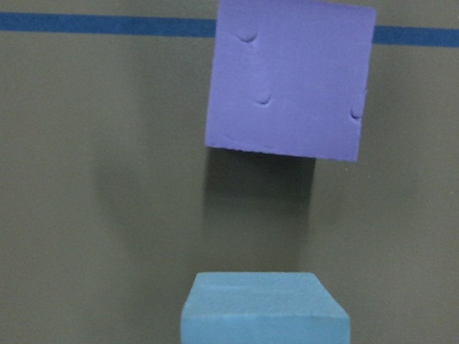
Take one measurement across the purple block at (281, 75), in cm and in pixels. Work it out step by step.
Real size ≈ 5.9 cm
Endpoints: (213, 68), (365, 84)
Size in pixels = sqrt((365 - 213)^2 + (84 - 68)^2) = 153 px
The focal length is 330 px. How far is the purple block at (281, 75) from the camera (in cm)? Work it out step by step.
Distance = focal length * real size / size in pixels = 330 * 5.9 / 153 = 12.7 cm
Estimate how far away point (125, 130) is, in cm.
18.8
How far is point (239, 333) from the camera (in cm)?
10.8
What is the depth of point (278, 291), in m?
0.131
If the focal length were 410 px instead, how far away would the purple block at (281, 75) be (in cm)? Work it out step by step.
Distance = focal length * real size / size in pixels = 410 * 5.9 / 153 = 15.8 cm
